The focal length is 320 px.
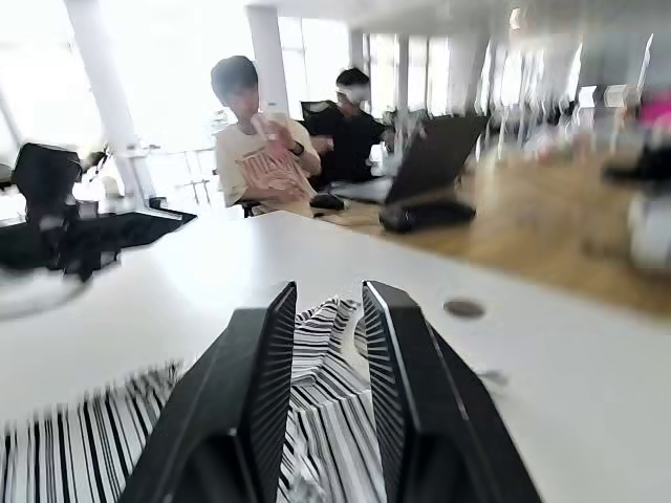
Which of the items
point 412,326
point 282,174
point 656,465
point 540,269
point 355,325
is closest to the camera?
point 412,326

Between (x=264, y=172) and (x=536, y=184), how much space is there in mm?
879

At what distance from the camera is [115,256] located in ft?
0.818

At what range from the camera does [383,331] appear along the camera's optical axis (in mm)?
74

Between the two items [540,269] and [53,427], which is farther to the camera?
[540,269]

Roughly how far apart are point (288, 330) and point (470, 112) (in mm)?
980

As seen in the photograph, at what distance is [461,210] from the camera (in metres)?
0.735

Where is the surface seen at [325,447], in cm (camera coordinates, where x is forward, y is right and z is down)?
(23.8, -0.7, 13.4)

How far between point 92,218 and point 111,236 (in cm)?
1.8

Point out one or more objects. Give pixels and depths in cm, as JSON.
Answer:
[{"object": "shirt", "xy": [106, 452], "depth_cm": 24.4}]

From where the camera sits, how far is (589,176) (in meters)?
1.029

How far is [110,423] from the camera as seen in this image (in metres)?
0.266

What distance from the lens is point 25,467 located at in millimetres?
231

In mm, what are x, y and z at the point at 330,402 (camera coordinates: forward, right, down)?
(275, -4, 115)

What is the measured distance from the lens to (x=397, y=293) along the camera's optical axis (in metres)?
0.085

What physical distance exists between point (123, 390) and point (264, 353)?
1.038 ft

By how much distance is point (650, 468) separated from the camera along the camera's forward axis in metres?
0.215

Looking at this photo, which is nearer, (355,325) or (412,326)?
(412,326)
